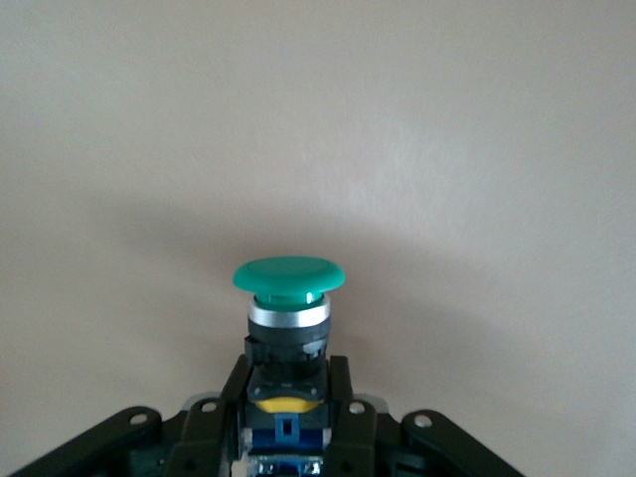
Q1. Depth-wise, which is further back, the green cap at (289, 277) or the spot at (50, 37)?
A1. spot at (50, 37)

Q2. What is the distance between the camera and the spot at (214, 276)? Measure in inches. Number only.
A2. 9.0

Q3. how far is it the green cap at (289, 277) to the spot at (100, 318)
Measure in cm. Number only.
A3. 16.1

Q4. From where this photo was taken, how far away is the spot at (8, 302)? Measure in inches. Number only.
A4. 9.5

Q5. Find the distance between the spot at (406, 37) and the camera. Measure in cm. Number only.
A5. 21.0

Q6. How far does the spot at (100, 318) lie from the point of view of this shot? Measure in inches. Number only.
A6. 9.3

